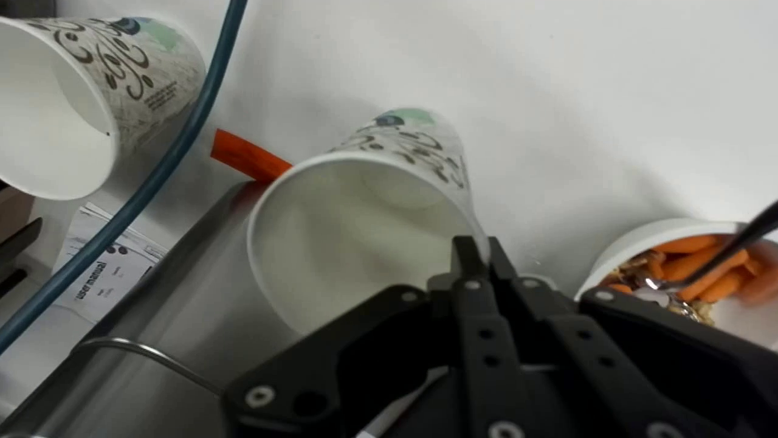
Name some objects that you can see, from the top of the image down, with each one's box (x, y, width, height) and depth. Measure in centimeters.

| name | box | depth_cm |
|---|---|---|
| orange strip | [211, 129, 80, 55] | 33.5 |
| white user manual | [54, 203, 113, 120] | 39.3 |
| white bowl | [575, 218, 203, 132] | 33.4 |
| orange carrot | [653, 235, 65, 19] | 30.2 |
| orange carrot | [663, 245, 86, 57] | 31.4 |
| orange carrot | [744, 257, 21, 19] | 31.2 |
| orange carrot | [646, 259, 18, 20] | 31.6 |
| orange carrot | [697, 266, 57, 37] | 31.9 |

